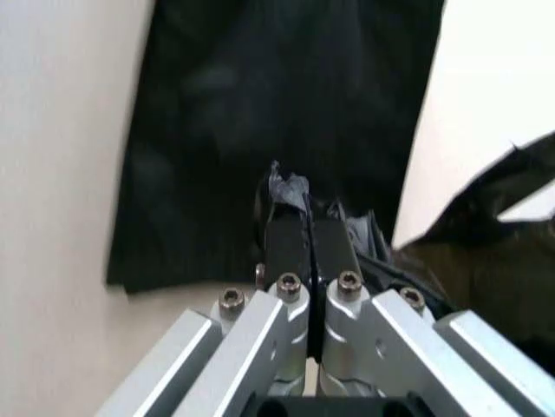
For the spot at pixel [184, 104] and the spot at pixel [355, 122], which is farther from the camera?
the spot at pixel [355, 122]
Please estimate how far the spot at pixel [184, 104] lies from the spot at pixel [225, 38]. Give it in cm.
5.3 cm
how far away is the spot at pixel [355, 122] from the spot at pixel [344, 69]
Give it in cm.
4.4 cm
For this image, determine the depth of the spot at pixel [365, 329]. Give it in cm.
8.2 cm
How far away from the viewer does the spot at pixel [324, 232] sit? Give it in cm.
11.5 cm
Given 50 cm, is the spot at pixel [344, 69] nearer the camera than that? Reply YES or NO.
YES
